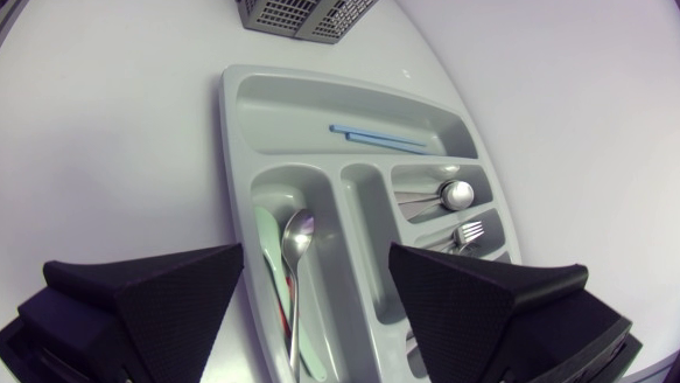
the thin blue stick at pixel (378, 136) distance to camera: 0.30 m.
the fork at pixel (469, 232) camera range: 0.33 m.
depth to the spoon at pixel (296, 237): 0.18 m.
front-most of the drawer organizer at pixel (237, 137), pixel (341, 98): The drawer organizer at pixel (237, 137).
pixel (348, 57) distance to camera: 0.34 m.
depth of pixel (355, 202): 0.23 m.
further back: pixel (535, 82) or pixel (174, 23): Pixel (535, 82).
pixel (231, 234) camera range: 0.17 m.
